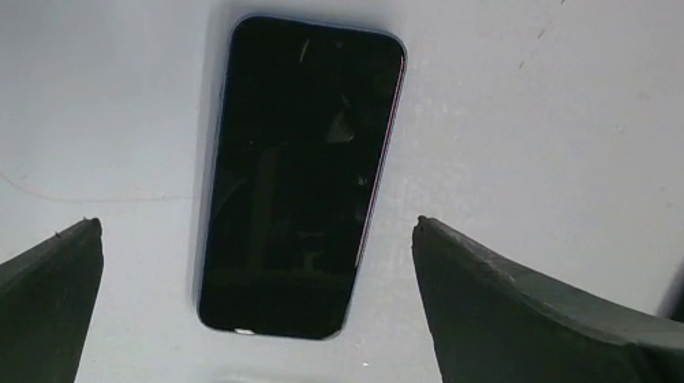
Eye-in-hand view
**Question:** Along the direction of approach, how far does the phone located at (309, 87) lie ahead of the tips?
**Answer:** 77 mm.

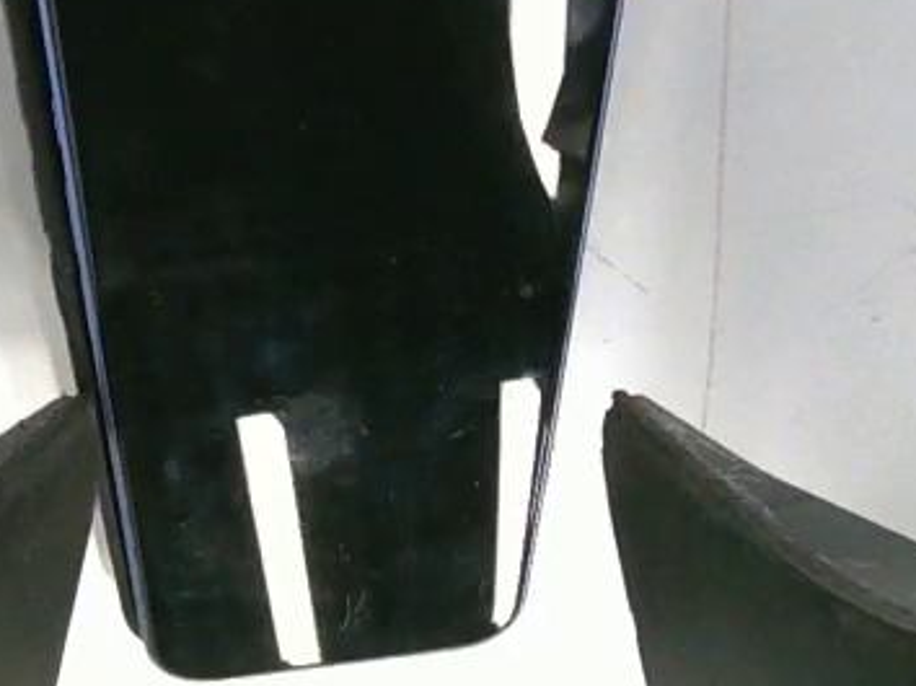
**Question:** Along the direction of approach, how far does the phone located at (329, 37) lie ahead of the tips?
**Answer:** 25 mm.

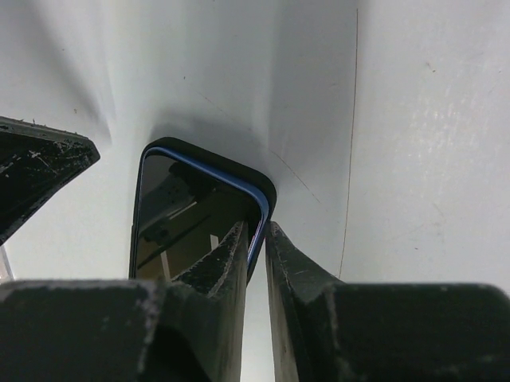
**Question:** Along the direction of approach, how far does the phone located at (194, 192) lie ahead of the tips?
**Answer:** 20 mm.

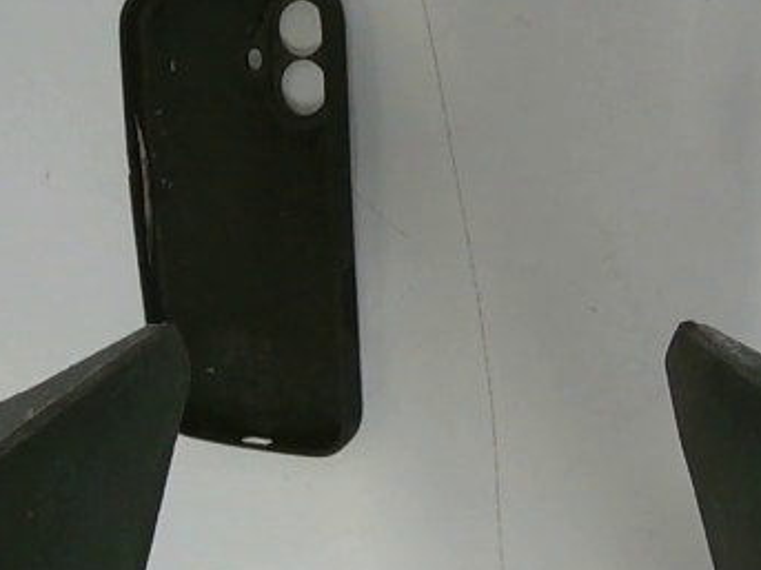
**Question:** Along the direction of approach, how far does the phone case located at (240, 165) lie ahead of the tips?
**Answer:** 114 mm.

